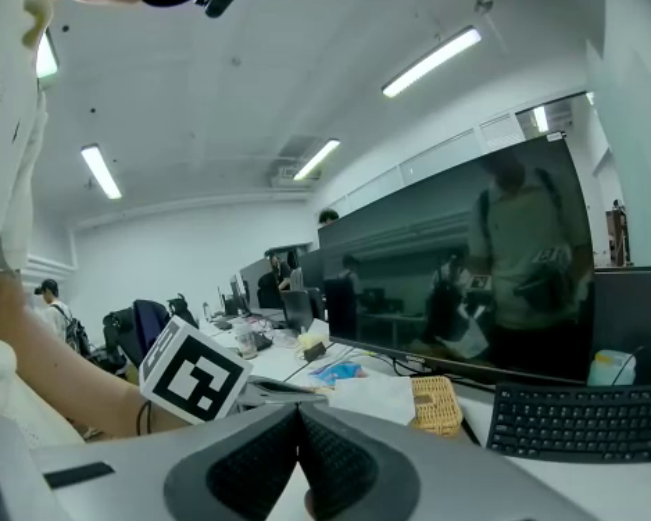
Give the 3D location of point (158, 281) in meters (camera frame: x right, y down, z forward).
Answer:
(-2.974, 0.273, 3.084)

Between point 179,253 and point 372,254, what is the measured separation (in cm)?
400.5

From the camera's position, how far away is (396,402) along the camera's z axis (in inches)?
10.72

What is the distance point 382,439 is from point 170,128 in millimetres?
3582

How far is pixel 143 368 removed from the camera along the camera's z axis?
121 millimetres

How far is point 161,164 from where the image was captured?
9.156 ft

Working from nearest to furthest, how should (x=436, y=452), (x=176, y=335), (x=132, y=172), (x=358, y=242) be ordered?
(x=436, y=452) → (x=176, y=335) → (x=358, y=242) → (x=132, y=172)

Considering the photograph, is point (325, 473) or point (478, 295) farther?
point (478, 295)

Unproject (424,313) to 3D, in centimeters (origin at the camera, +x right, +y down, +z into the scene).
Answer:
(19.8, 9.9, 39.2)

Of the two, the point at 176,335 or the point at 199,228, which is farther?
the point at 199,228

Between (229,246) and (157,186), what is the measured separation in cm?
182.3

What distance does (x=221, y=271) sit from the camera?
3.712m

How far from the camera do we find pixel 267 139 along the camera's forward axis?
3330mm

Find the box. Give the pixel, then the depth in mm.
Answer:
(437, 406), 259 mm

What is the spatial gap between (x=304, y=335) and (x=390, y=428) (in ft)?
2.882

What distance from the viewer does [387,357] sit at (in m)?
0.643

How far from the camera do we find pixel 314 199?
4630 mm

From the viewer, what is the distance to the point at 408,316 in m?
0.420
